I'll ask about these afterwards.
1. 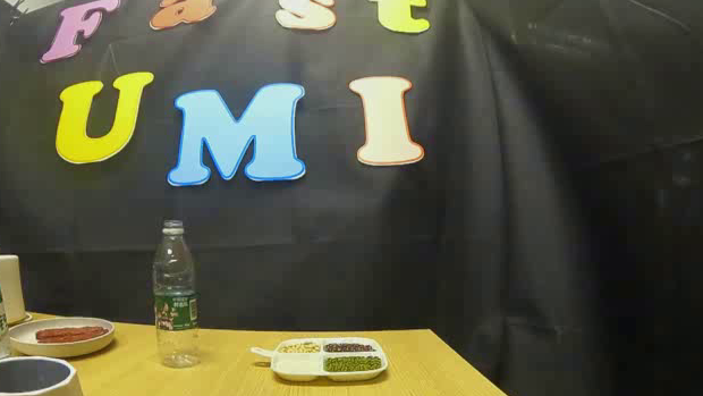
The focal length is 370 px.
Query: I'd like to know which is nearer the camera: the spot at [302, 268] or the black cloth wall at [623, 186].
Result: The nearer one is the black cloth wall at [623, 186].
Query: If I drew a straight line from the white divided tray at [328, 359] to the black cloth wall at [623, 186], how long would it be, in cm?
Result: The distance is about 58.7 cm.
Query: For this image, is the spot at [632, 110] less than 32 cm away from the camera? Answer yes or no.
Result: No
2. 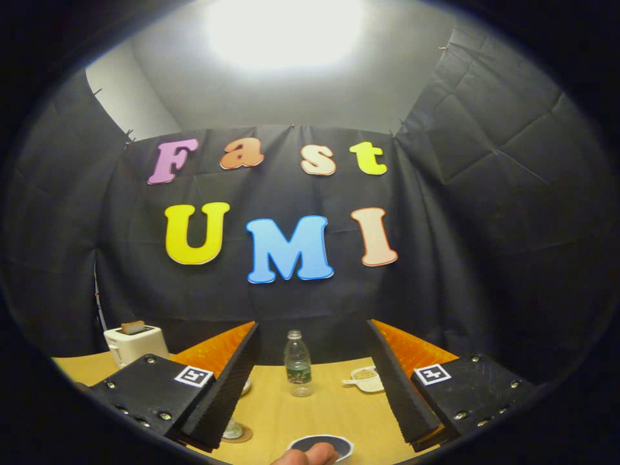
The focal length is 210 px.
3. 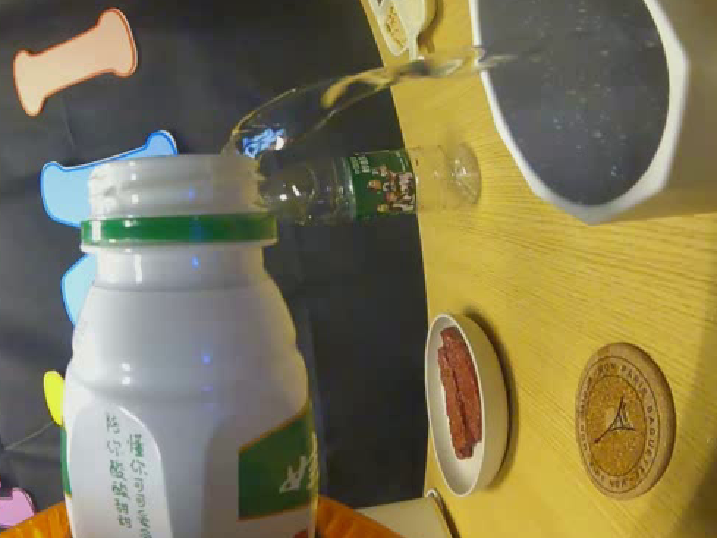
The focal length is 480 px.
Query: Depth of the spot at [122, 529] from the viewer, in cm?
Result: 7.3 cm, roughly.
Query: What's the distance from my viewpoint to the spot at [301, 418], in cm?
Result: I'd estimate 9.0 cm.
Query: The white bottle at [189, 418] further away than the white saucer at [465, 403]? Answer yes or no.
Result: No
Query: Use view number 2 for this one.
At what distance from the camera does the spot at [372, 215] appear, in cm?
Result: 91.7 cm.
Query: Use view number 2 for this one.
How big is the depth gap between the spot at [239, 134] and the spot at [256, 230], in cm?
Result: Just about 21.2 cm.
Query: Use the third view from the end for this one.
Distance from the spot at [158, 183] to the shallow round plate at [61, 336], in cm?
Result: It's about 51.3 cm.
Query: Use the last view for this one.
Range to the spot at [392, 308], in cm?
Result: Depth: 79.1 cm.
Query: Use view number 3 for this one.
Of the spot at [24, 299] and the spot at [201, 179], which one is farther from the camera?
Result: The spot at [24, 299], it's more distant.
